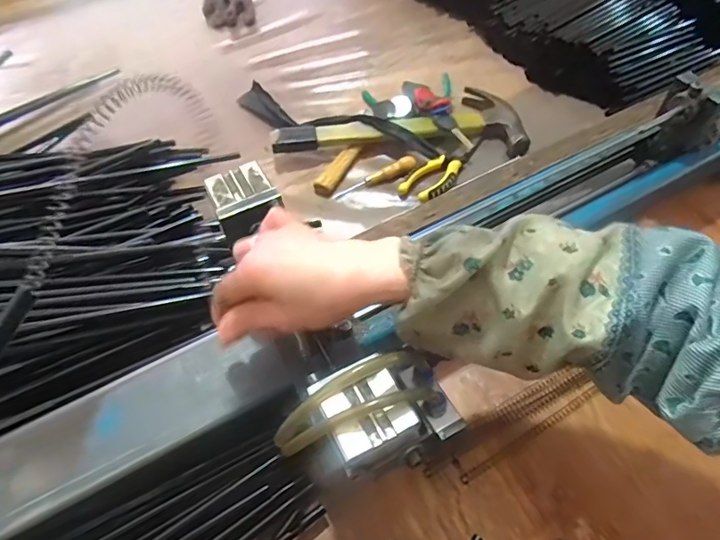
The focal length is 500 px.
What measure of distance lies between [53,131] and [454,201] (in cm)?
58.1

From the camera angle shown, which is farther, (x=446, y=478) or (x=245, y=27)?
(x=245, y=27)

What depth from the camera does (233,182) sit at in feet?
1.46

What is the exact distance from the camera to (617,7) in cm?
83.5

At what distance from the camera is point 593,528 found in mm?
431

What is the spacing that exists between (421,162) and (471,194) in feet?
0.29

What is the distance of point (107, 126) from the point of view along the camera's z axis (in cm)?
71.1

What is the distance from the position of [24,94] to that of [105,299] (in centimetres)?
54.9

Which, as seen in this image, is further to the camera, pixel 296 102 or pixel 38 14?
pixel 38 14

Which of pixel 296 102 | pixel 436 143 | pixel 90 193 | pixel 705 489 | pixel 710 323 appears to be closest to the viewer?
pixel 710 323

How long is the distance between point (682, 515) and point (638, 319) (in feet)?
0.85

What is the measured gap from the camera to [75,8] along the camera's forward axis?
954 millimetres

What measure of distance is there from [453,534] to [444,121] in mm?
504

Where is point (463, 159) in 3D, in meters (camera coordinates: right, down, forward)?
(0.139, -0.149, 0.668)

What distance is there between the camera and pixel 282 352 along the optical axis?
1.318 ft

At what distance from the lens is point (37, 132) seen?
721mm

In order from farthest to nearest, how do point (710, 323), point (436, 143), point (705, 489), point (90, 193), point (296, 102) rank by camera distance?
point (296, 102) → point (436, 143) → point (90, 193) → point (705, 489) → point (710, 323)

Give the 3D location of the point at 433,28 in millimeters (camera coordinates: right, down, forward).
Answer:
(126, -413, 854)

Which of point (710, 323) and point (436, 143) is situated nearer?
point (710, 323)

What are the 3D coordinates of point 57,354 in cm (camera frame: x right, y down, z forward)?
(-26.8, 7.5, 44.1)

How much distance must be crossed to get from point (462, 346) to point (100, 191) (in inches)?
18.90

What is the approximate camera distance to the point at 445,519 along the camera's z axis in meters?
0.43

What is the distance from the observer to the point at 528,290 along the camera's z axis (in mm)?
298
